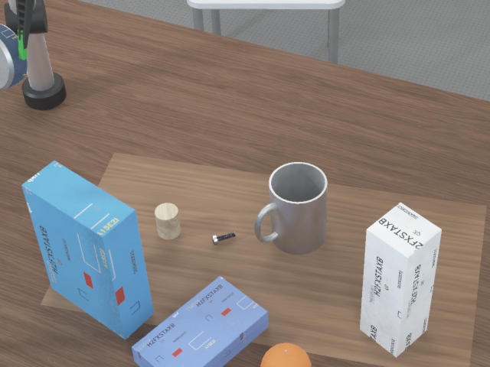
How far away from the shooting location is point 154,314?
140.7 cm

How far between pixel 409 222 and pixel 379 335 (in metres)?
0.196

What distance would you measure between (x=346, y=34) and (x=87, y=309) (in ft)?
6.917

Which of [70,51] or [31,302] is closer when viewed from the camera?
[31,302]

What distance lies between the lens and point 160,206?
4.901 ft

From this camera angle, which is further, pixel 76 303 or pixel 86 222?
pixel 76 303

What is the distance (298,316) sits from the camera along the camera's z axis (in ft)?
4.571

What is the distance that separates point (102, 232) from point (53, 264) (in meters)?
0.193

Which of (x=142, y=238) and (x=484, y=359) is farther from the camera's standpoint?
(x=142, y=238)

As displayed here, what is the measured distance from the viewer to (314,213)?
1.417 meters

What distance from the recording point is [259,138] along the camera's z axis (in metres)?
1.656

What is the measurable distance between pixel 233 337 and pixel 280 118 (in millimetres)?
489

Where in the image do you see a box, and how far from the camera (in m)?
(398, 277), 1.227 m

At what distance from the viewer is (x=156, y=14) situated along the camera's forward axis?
11.303ft

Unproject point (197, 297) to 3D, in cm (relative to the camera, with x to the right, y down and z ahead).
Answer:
(-6.6, 15.9, 137.9)

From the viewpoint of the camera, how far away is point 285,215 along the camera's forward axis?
141.9 centimetres

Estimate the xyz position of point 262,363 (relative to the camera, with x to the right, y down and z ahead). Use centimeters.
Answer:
(2.4, 23.6, 128.8)

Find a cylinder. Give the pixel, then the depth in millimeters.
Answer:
[168, 221], 1476 millimeters

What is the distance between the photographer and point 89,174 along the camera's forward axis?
1613 millimetres
